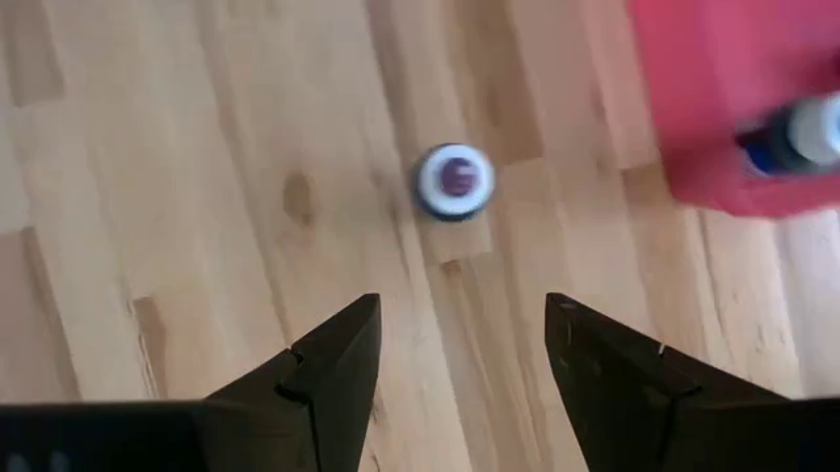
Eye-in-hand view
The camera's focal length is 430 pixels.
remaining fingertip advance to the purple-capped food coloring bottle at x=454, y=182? 6.4 centimeters
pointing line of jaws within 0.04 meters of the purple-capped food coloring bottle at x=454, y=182 yes
